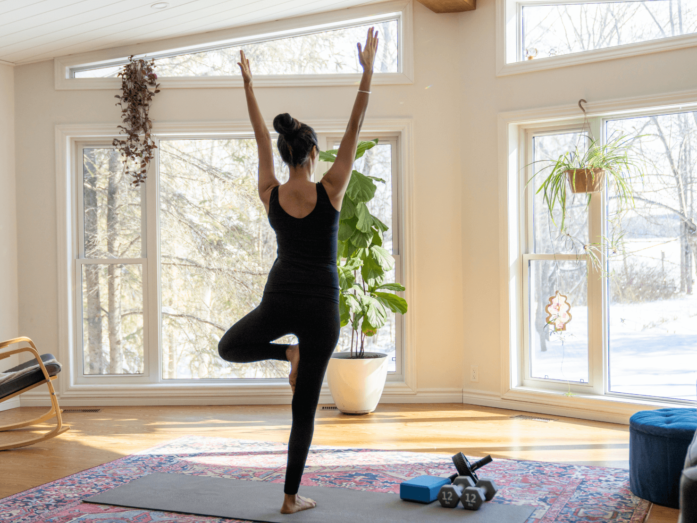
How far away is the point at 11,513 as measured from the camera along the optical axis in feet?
9.11

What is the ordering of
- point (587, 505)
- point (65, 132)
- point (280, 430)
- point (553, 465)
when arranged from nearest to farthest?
point (587, 505), point (553, 465), point (280, 430), point (65, 132)

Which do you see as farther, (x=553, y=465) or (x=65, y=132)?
(x=65, y=132)

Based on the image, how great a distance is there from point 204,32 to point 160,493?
345 centimetres

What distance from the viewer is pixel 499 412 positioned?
16.1 ft

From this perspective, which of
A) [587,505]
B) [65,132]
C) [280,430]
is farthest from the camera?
[65,132]

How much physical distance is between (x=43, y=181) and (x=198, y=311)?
4.92 feet

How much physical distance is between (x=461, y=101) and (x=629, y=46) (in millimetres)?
1165

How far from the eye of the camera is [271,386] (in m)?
5.17

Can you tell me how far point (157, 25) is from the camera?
481cm

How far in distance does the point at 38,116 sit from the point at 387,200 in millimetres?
2672

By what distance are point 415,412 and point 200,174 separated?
2332mm

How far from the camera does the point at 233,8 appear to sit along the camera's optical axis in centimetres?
472

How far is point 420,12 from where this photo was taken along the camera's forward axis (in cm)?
521

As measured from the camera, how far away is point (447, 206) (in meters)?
5.23

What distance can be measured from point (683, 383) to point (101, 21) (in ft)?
14.2

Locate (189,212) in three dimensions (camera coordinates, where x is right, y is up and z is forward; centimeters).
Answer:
(-119, 37, 529)

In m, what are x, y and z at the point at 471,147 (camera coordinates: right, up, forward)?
(0.88, 0.82, 5.18)

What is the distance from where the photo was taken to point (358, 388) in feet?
15.7

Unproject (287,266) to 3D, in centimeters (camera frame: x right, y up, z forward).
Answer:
(-22, -2, 253)

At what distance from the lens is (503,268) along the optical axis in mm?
5024

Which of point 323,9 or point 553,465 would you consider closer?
point 553,465

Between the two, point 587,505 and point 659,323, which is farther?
point 659,323
